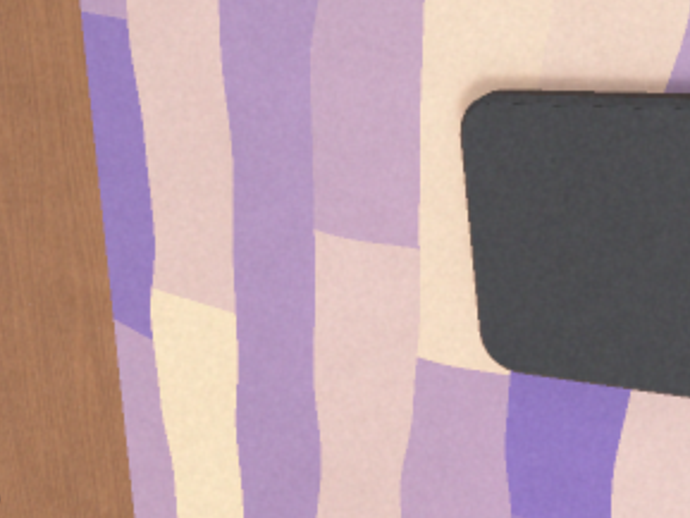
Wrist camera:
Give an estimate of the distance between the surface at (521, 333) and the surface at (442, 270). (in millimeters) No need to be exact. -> Roughly 30mm.
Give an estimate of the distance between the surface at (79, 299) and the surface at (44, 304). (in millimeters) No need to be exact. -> Roughly 80mm.
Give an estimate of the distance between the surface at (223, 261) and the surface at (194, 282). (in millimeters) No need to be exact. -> Roughly 16mm.
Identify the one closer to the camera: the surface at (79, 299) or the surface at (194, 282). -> Should be the surface at (194, 282).
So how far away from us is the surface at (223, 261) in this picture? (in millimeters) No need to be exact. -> I'd say 326mm.
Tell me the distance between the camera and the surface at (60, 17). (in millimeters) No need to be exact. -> 1410mm.
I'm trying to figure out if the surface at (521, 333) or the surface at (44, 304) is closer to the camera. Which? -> The surface at (521, 333) is closer.
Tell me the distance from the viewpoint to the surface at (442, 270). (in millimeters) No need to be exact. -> It's 283mm away.
